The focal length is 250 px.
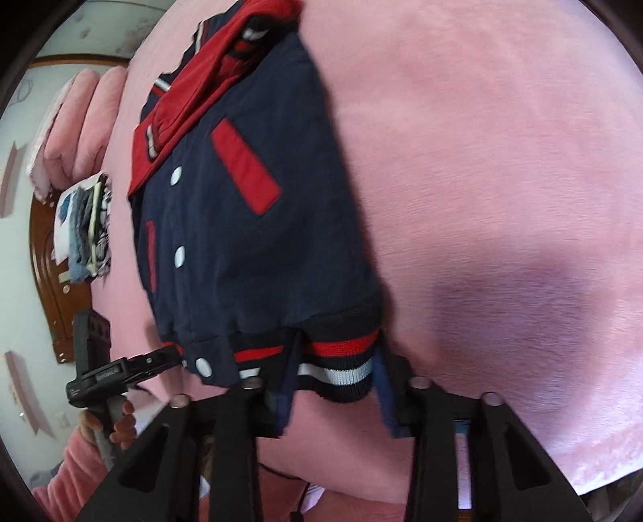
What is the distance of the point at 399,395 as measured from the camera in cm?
7.2

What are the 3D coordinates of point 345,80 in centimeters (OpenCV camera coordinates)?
(0.9, -9.3, 9.0)

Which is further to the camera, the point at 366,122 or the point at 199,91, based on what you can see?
the point at 199,91

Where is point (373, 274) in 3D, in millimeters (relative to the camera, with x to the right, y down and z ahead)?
(19, 0, 99)

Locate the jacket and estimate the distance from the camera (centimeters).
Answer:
(248, 240), 12.1 centimeters

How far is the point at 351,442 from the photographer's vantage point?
123mm

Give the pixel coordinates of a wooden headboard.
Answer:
(60,288)

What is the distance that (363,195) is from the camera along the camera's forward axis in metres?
0.10

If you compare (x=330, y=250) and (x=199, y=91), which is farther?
(x=199, y=91)

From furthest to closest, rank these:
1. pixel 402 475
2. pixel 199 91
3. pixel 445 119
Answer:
pixel 199 91, pixel 402 475, pixel 445 119

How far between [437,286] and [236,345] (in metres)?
0.12

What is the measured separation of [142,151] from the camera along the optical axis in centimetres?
21.1

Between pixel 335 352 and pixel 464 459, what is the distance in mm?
103

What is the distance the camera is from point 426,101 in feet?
0.25

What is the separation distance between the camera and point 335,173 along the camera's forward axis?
9.9cm

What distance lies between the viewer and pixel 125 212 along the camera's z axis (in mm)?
297

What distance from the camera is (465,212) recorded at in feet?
0.25

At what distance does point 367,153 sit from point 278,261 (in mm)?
64

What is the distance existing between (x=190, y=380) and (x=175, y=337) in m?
0.06
